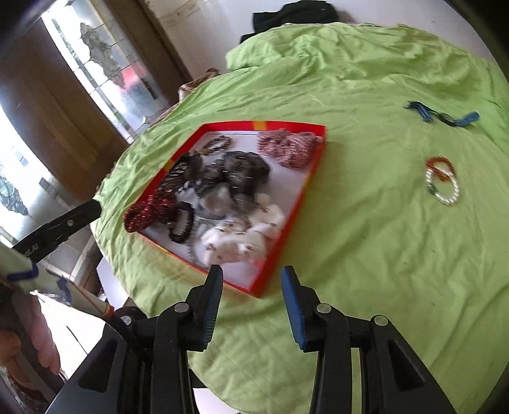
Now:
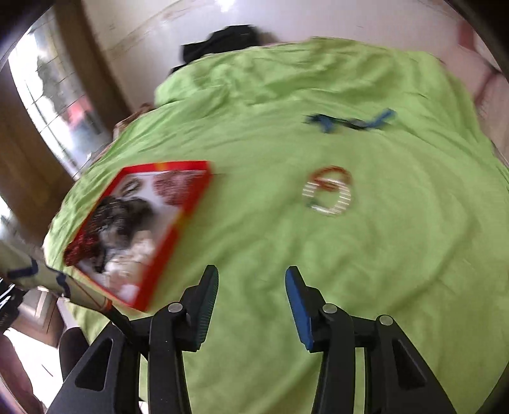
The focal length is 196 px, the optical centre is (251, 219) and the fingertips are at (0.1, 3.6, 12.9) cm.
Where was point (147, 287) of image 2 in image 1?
[268, 266]
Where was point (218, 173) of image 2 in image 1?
[333, 141]
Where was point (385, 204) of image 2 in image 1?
[483, 203]
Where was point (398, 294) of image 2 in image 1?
[493, 288]
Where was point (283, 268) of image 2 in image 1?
[419, 251]
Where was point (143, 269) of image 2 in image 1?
[266, 242]
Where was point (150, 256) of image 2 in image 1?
[277, 226]
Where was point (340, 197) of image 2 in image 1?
[452, 188]
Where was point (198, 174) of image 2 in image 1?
[317, 137]
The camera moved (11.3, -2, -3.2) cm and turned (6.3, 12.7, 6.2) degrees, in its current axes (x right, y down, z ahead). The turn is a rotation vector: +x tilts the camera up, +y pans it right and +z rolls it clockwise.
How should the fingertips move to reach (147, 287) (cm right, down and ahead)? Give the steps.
In image 1: (268, 266)
Lens distortion: too large to triangulate
Depth ≈ 21.0 cm
Right of the camera ≈ -13.0 cm
Down from the camera ≈ 8.5 cm
From the fingertips = (right, down, depth) - fingertips = (-13.0, 8.5, 21.0) - (0.1, 3.6, 12.9) = (-13.1, 4.9, 8.1) cm
Between the fingers? no
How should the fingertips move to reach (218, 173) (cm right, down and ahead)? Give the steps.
In image 1: (333, 141)
Lens distortion: too large to triangulate
Depth ≈ 34.3 cm
Right of the camera ≈ -5.9 cm
Down from the camera ≈ -8.3 cm
From the fingertips = (right, down, depth) - fingertips = (-5.9, -8.3, 34.3) - (0.1, 3.6, 12.9) = (-6.0, -11.9, 21.4) cm
Between the fingers? no
